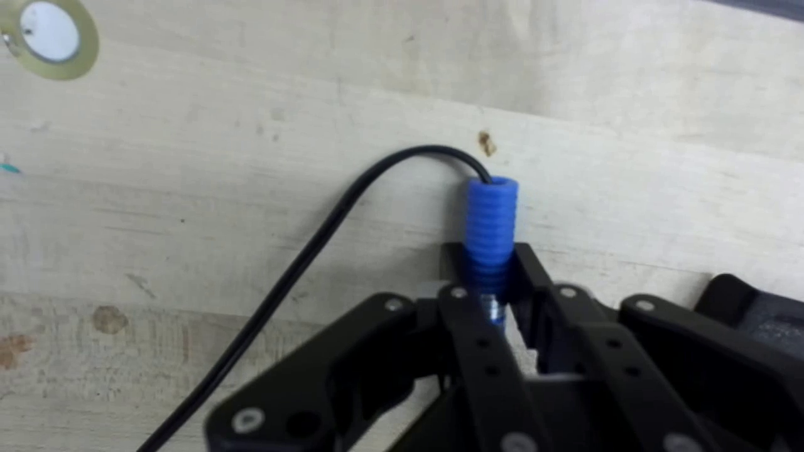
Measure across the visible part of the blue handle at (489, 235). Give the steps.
Real size ≈ 1.6 cm
Opposite edges: (465, 234), (513, 237)
Size in pixels = √((513 − 465)² + (237 − 234)²) = 48 px
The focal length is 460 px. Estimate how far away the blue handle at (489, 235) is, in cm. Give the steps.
Depth = focal length × real size / size in pixels = 460 × 1.6 / 48 = 15.3 cm
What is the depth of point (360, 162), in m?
0.158
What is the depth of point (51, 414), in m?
0.186
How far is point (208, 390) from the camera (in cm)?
18.0
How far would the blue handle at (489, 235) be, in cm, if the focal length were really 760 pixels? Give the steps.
Depth = focal length × real size / size in pixels = 760 × 1.6 / 48 = 25.3 cm
